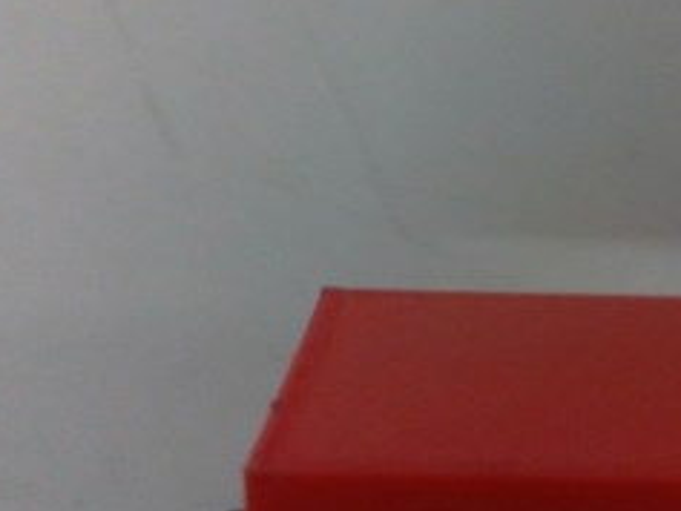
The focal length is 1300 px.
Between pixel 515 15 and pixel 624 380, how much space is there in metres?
0.083

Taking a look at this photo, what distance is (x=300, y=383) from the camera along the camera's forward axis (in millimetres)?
115

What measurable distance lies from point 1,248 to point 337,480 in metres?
0.116

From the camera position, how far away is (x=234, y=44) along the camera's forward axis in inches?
7.44

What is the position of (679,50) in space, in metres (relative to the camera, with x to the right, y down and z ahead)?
(0.048, -0.029, 0.180)

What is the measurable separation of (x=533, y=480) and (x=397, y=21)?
10.5cm

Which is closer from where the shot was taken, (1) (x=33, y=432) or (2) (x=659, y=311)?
(2) (x=659, y=311)

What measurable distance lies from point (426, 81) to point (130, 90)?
0.139 feet

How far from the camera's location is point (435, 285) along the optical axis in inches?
7.47

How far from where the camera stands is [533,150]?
0.607 ft

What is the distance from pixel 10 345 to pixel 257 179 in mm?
45

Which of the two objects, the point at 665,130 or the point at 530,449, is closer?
the point at 530,449

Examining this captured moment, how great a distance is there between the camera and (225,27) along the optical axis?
18.9cm

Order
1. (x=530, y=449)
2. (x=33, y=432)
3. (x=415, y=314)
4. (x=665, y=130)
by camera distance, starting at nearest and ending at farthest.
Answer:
1. (x=530, y=449)
2. (x=415, y=314)
3. (x=665, y=130)
4. (x=33, y=432)

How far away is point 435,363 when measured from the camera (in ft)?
0.386

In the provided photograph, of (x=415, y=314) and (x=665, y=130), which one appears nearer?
(x=415, y=314)

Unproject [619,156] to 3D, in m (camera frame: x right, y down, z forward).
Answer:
(0.040, -0.014, 0.183)

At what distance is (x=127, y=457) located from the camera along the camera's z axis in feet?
0.658

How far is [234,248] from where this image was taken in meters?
0.193

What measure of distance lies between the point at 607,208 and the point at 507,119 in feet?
0.063

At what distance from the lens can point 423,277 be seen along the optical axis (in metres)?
0.190

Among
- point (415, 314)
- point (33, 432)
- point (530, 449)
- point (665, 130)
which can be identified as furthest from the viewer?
point (33, 432)

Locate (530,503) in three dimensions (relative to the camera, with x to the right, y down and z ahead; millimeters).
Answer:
(14, 18, 93)
